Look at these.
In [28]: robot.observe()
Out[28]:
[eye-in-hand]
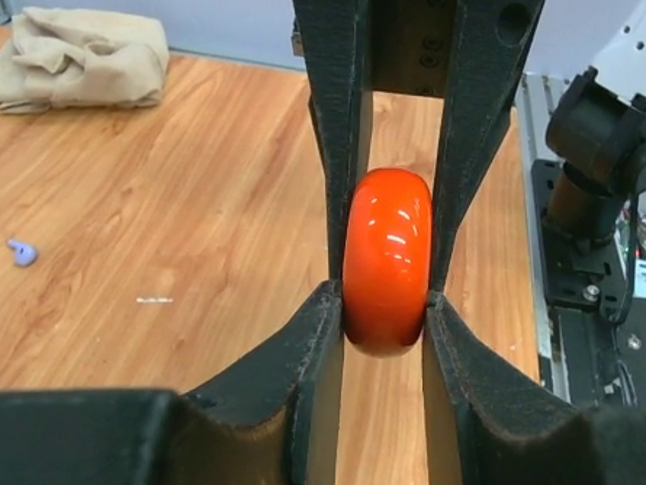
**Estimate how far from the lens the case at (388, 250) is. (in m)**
0.126 metres

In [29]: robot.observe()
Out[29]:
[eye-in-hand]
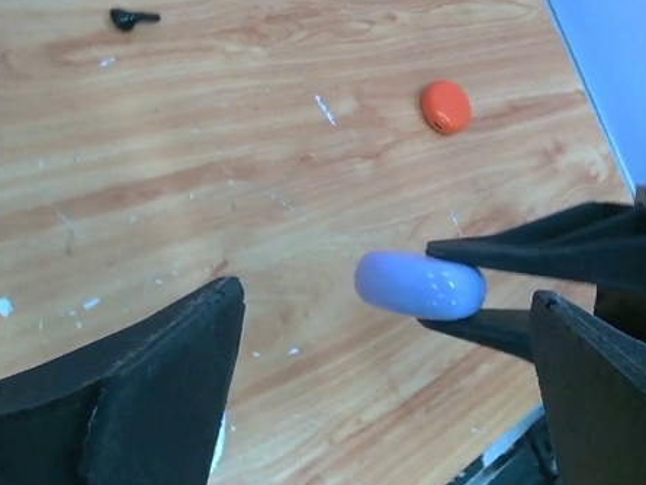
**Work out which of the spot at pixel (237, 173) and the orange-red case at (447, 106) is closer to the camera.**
the spot at pixel (237, 173)

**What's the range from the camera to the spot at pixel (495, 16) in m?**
0.591 metres

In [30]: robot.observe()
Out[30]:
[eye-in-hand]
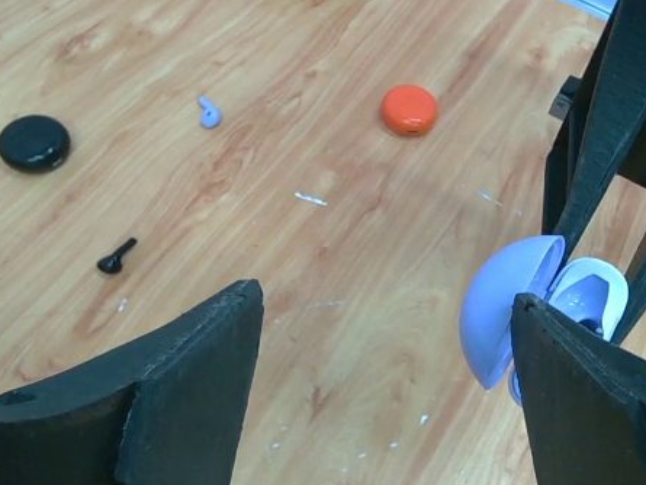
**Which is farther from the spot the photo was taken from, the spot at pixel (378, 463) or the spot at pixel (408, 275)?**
the spot at pixel (408, 275)

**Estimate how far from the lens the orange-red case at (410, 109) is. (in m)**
0.479 metres

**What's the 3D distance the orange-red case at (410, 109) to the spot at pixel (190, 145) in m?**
0.185 metres

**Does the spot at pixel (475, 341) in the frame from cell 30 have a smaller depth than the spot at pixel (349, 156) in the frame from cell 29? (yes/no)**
yes

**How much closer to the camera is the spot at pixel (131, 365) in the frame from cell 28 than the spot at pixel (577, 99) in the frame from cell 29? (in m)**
0.228 metres

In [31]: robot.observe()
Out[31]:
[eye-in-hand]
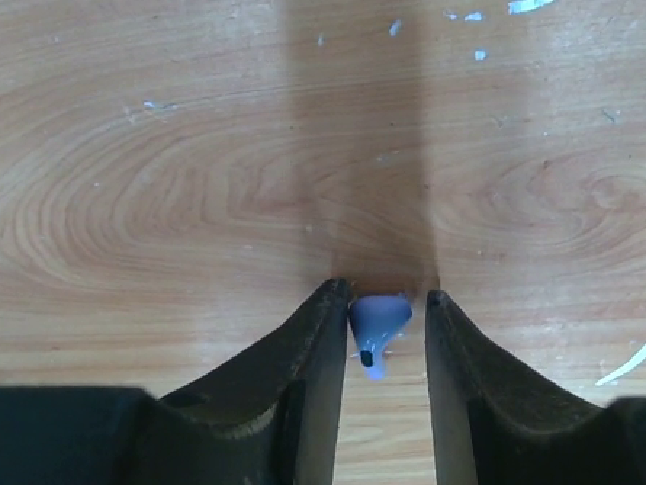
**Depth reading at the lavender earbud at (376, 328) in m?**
0.149 metres

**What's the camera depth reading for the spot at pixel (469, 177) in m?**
0.128 metres

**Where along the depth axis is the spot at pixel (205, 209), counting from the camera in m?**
0.140 metres

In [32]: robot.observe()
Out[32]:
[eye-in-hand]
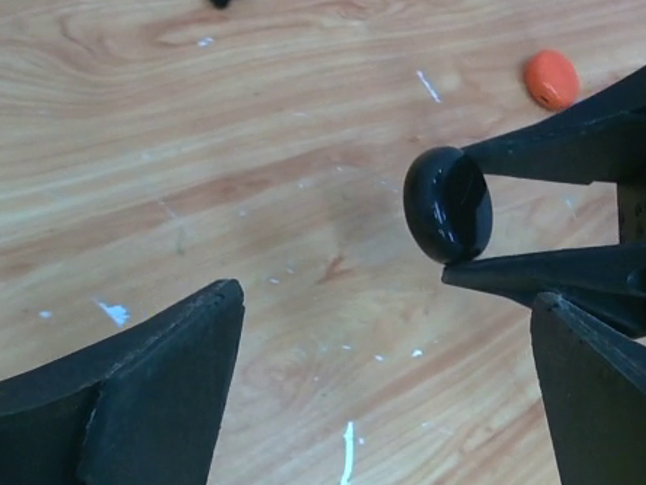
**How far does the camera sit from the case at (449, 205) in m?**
0.212 metres

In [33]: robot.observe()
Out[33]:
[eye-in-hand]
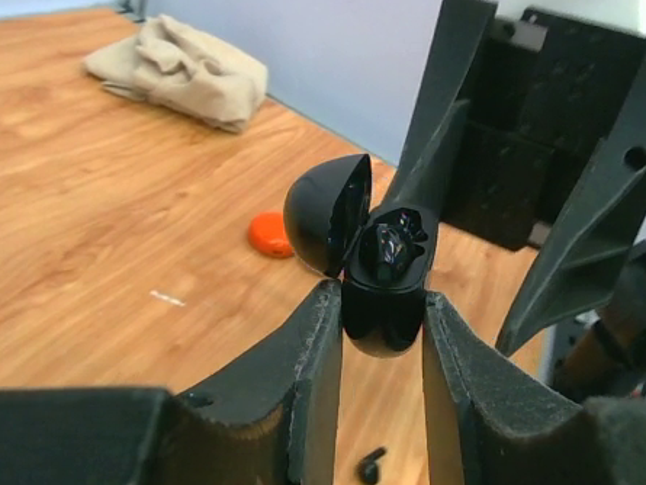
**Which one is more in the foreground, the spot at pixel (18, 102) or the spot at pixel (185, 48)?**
the spot at pixel (18, 102)

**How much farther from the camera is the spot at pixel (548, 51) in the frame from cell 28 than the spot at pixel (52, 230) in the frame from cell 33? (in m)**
0.259 metres

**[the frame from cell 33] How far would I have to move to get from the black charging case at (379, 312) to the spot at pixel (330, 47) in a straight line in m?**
0.728 metres

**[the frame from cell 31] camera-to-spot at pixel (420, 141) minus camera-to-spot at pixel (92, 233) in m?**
-0.024 metres

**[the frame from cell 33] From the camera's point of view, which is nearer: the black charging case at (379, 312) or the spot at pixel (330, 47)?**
the black charging case at (379, 312)

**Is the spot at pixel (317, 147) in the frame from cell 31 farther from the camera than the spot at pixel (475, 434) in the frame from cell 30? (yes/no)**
no

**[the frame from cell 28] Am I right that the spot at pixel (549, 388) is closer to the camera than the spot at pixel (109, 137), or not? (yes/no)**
yes

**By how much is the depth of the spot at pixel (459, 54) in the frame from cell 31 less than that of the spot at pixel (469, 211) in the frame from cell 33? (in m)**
0.137 metres

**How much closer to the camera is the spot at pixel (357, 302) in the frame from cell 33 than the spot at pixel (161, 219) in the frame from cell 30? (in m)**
0.307 metres

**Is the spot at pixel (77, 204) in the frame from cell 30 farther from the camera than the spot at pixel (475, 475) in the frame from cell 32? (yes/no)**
yes

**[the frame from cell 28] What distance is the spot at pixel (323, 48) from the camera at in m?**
0.143 metres

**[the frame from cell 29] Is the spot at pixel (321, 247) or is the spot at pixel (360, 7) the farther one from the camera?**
the spot at pixel (360, 7)

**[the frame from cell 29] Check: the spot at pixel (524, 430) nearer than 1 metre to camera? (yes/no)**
yes

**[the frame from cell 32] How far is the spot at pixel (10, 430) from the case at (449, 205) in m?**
0.172 metres

